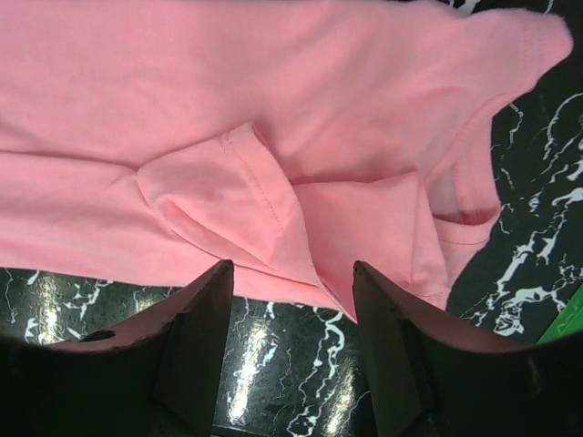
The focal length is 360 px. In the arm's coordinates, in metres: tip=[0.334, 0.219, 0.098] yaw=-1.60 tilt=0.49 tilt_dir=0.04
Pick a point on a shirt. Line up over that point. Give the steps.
Shirt: pixel (273, 109)
Where the gripper would land: (296, 213)
Gap right in the image ~ -0.014 m
Gap up in the image ~ 0.058 m
Image right, in the arm's axes = (cos(yaw), sin(yaw)) = (cos(-1.60), sin(-1.60)) = (-0.029, -1.000)
Image up, in the arm's axes = (-sin(yaw), cos(yaw)) = (1.000, -0.029)
Move = gap right * image right + gap up * image up = -0.014 * (-0.029, -1.000) + 0.058 * (1.000, -0.029) = (0.058, 0.012) m
Goal = tip + move = (0.334, 0.219) + (0.058, 0.012) = (0.392, 0.231) m
Length of the move = sqrt(0.058**2 + 0.012**2) = 0.059 m
Lined up already (within 0.02 m)? 0.059 >= 0.02, so no
